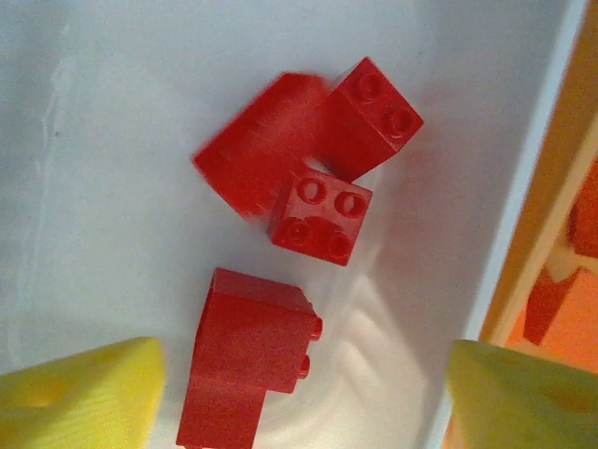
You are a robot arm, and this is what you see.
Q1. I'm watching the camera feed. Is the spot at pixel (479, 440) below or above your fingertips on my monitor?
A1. below

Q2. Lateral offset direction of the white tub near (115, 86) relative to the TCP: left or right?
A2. left

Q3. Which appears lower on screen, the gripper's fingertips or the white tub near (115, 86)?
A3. the gripper's fingertips

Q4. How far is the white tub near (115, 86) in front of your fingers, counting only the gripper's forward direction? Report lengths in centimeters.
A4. 7.4

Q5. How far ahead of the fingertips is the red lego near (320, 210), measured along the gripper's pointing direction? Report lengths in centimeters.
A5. 4.7

